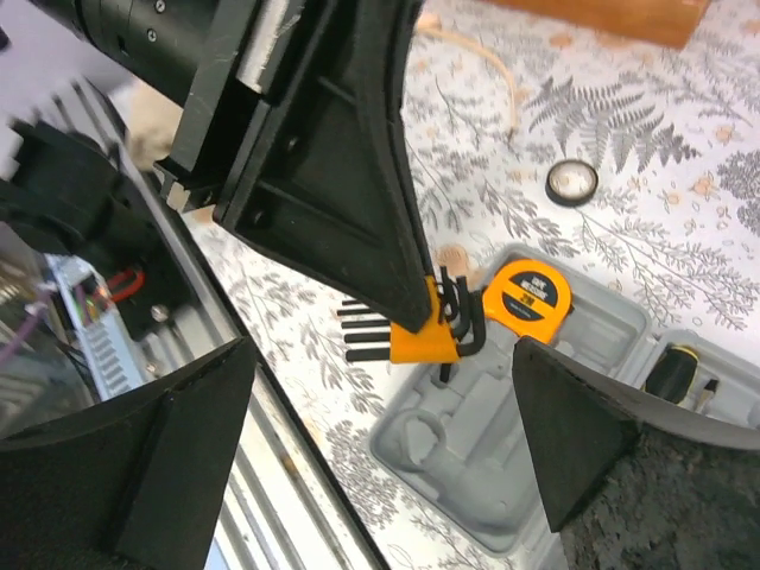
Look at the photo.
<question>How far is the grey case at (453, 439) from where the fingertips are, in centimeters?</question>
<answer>~20.4 cm</answer>
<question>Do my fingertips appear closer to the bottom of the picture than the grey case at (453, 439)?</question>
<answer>no</answer>
